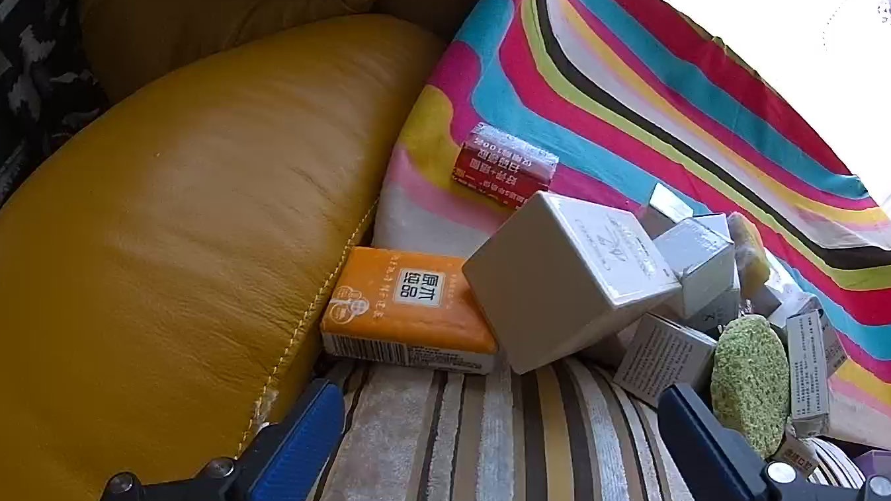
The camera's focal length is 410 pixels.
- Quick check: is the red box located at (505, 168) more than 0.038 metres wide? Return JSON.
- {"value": true}
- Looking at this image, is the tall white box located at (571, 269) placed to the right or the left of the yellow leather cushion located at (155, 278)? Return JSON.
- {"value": "right"}
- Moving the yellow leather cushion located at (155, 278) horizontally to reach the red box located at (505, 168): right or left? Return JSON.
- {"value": "right"}
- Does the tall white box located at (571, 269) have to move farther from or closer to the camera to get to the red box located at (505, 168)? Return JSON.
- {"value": "farther"}
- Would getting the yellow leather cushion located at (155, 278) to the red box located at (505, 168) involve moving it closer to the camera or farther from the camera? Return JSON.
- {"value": "farther"}
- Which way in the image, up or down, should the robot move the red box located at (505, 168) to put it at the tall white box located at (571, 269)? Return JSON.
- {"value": "down"}
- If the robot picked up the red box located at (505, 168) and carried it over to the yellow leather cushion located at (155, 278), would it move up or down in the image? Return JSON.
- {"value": "down"}
